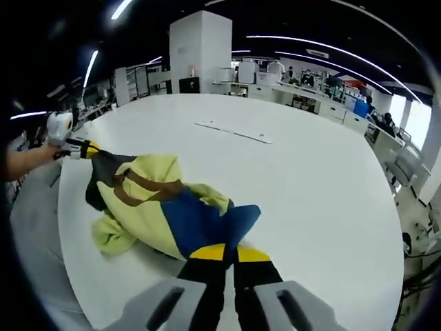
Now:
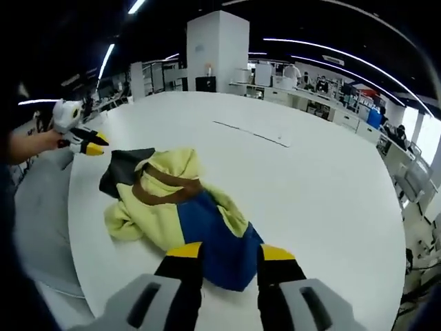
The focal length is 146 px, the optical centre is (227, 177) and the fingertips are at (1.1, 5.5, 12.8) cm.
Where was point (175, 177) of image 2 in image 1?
[157, 182]
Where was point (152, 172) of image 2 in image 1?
[134, 178]
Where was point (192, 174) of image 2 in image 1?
[174, 179]
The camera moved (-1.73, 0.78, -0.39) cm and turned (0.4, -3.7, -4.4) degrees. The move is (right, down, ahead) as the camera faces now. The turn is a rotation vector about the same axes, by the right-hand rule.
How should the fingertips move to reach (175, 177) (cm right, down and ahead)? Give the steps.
Same point in image 1: (157, 182)
Lens distortion: small
With the camera's turn undone = (157, 182) rotated by (-0.4, 3.7, 4.4) degrees = (168, 178)
Parallax in x = 168 - 175 = -7 px, too small to triangulate
Depth by eye ≈ 21.9 cm
Right of the camera ≈ -8.2 cm
Down from the camera ≈ 0.0 cm
Offset = (right, down, depth) - fingertips = (-8.2, 0.0, 21.9) - (1.1, 5.5, 12.8) = (-9.3, -5.5, 9.1) cm
Between the fingers? no
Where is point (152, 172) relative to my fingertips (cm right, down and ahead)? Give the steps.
Same point in image 1: (134, 178)
Lens distortion: too large to triangulate
Depth by eye ≈ 22.7 cm
Right of the camera ≈ -12.8 cm
Down from the camera ≈ -0.8 cm
Offset = (right, down, depth) - fingertips = (-12.8, -0.8, 22.7) - (1.1, 5.5, 12.8) = (-13.9, -6.3, 9.9) cm
Between the fingers? no
